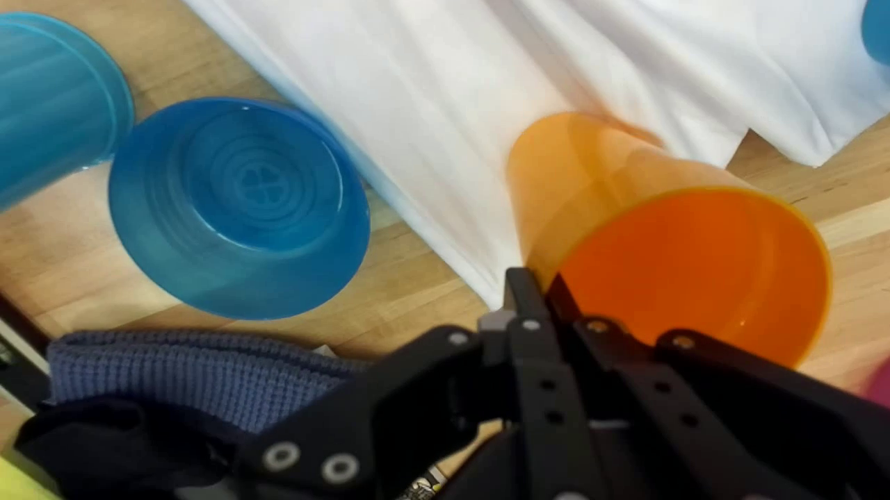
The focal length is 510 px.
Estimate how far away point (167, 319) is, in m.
0.319
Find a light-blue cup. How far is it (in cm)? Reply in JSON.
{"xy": [66, 101], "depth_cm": 21.2}
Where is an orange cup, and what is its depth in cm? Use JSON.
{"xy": [675, 251], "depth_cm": 21.3}
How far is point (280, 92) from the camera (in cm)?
25.4
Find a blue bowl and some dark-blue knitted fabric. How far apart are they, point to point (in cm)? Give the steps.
Blue bowl: pixel (239, 202), depth ≈ 28.2 cm
Dark-blue knitted fabric: pixel (242, 377), depth ≈ 30.5 cm
Gap in the image plane ≈ 10.3 cm
Depth gap = 30.5 - 28.2 = 2.3 cm
Total distance = sqrt(gap in the image plane^2 + depth gap^2) = sqrt(10.3^2 + 2.3^2) = 10.6 cm
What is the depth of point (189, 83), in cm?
24.9
